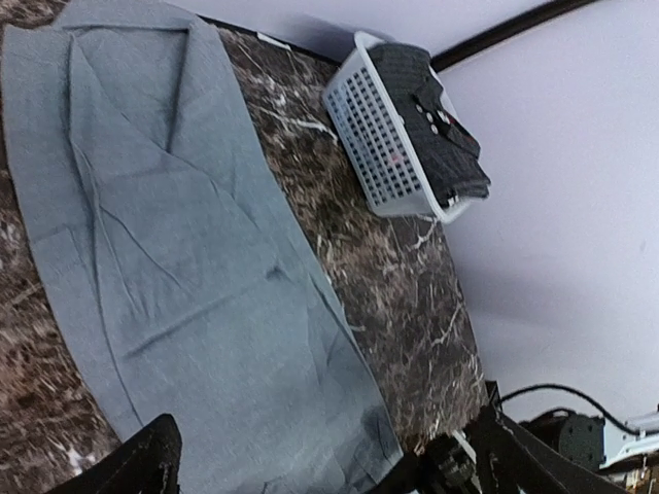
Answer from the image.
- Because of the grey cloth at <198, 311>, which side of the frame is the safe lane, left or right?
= right
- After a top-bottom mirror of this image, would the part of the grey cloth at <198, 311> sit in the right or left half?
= left
